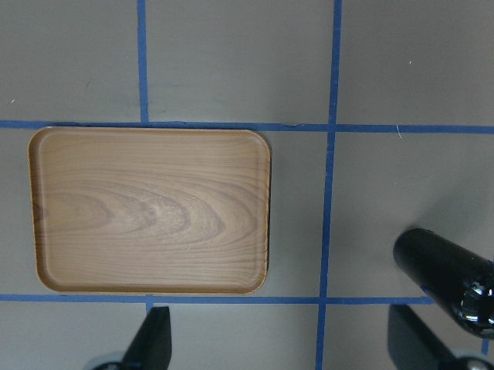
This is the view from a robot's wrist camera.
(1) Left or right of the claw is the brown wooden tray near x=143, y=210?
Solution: Left.
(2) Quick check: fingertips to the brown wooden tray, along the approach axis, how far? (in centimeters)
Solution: 31.9 centimetres.
